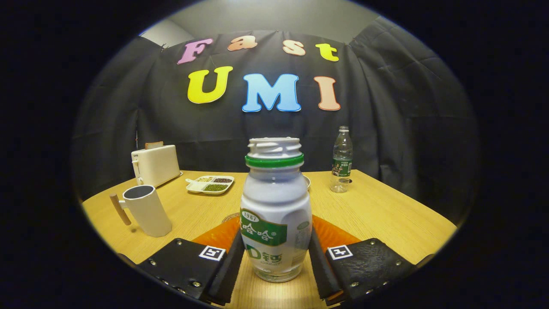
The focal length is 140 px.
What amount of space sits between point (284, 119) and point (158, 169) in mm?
737

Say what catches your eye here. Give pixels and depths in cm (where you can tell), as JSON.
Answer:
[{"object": "white toaster", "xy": [155, 164]}, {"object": "orange coaster", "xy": [214, 235], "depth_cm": 9.2}, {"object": "clear water bottle", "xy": [342, 159]}, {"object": "white juice bottle", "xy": [276, 214], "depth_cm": 8.3}, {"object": "white cup", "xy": [146, 211]}, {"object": "wooden table", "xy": [386, 214], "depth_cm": 24.4}]

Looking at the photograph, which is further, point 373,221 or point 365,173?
point 365,173

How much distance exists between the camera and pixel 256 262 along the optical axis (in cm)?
9.8

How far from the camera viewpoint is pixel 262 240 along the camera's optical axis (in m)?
0.086

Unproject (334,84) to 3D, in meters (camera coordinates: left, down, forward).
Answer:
(-0.398, -0.618, 0.810)

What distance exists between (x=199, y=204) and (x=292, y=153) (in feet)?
1.181

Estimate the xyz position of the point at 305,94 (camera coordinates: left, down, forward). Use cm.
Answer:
(-17.5, -48.6, 80.7)

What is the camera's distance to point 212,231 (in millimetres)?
98

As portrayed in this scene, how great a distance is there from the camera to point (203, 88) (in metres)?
0.754

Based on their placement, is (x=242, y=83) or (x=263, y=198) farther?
(x=242, y=83)

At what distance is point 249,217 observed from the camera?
3.48 inches

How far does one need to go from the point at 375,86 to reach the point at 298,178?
3.665 feet

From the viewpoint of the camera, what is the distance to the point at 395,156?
653 millimetres

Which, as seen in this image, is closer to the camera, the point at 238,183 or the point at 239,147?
the point at 238,183

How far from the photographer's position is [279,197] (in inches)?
3.32

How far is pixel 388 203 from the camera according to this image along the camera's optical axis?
11.56 inches

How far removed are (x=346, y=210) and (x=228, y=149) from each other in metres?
0.734
